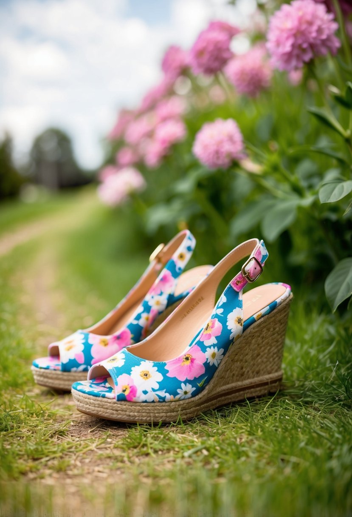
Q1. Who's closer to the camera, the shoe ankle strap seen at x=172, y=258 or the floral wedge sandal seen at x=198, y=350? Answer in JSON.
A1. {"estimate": "floral wedge sandal"}

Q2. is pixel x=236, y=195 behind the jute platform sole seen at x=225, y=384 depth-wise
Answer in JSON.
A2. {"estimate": true}

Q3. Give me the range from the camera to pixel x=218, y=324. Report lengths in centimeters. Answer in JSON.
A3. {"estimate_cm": 62.6}

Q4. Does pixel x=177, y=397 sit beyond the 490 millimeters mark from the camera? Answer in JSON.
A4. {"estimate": true}

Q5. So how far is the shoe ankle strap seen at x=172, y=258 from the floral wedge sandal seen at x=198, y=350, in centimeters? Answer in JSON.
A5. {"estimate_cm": 13.2}

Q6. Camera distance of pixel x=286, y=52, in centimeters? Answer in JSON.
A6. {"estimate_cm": 73.4}

